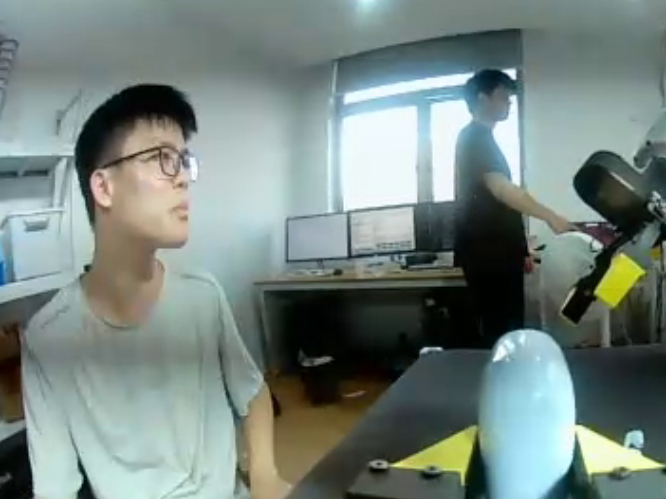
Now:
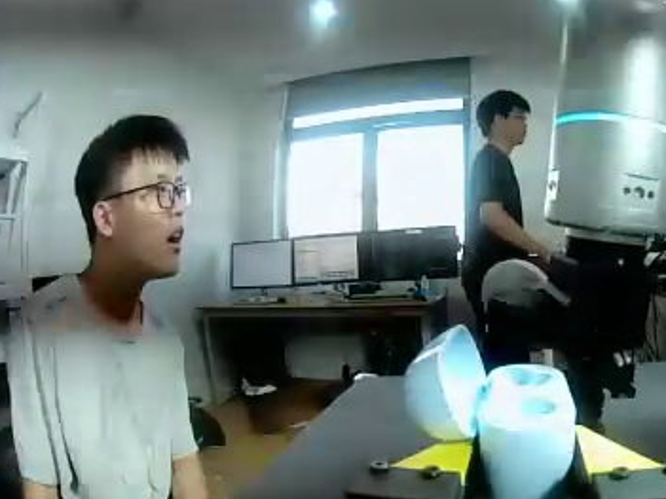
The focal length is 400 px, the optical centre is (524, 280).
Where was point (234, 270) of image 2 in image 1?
[289, 244]
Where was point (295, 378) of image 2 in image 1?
[352, 348]
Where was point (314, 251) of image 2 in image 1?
[370, 223]
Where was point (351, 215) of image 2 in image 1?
[407, 187]
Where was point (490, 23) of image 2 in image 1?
out of view
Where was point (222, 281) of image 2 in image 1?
[277, 255]
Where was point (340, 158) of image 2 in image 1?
[393, 131]
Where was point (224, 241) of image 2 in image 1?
[278, 216]
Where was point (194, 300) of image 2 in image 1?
[249, 275]
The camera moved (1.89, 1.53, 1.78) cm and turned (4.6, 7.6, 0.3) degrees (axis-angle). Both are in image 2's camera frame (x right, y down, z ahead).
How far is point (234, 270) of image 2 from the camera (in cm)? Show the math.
Match in image 1: (289, 244)
Lens distortion: too large to triangulate
Depth by eye ≈ 226.0 cm
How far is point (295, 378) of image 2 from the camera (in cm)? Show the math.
Match in image 1: (352, 348)
Lens distortion: too large to triangulate
Depth by eye ≈ 264.4 cm
